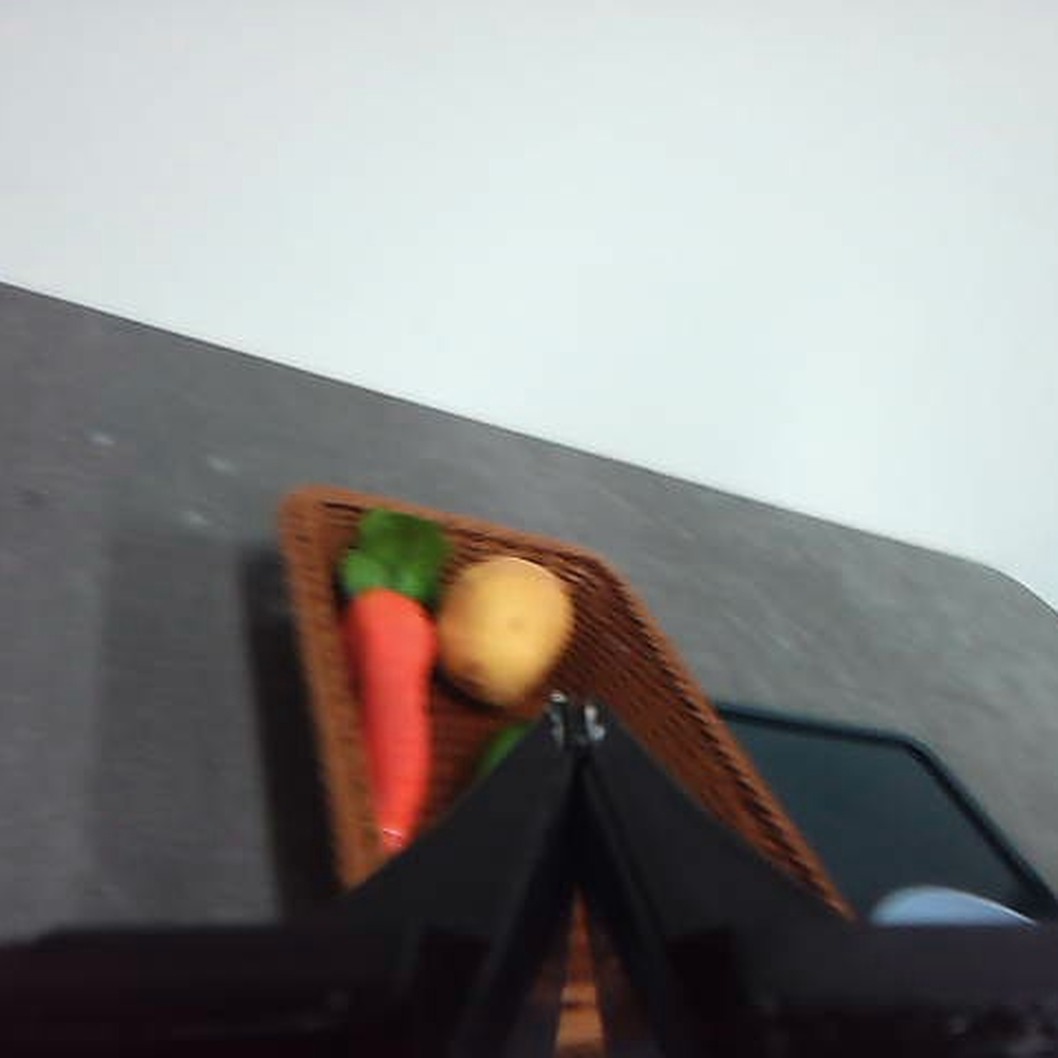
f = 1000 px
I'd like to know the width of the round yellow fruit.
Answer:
6.0 cm
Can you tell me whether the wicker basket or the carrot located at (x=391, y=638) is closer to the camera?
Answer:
The carrot
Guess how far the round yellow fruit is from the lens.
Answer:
46.1 cm
